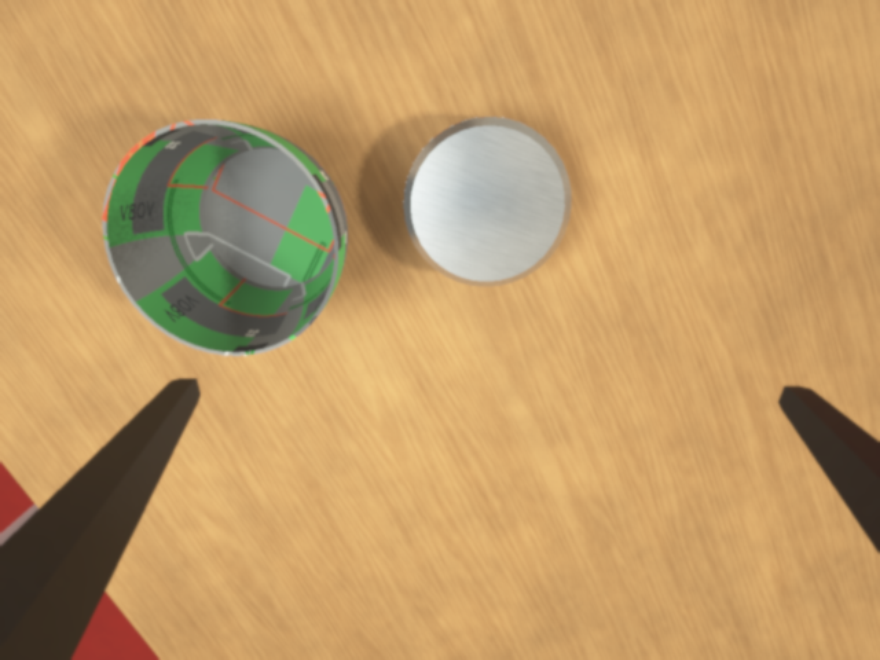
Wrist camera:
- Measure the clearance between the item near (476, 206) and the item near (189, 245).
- 3 cm.
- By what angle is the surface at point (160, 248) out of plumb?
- 9°.
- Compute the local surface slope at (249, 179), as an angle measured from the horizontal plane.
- 0°.
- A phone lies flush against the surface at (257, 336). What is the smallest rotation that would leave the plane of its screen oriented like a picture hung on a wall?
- 5°.
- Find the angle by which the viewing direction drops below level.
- 71°.
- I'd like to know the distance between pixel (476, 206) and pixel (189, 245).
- 16 cm.
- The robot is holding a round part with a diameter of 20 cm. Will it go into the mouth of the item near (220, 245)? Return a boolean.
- False
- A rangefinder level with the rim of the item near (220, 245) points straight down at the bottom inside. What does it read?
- 7 cm.
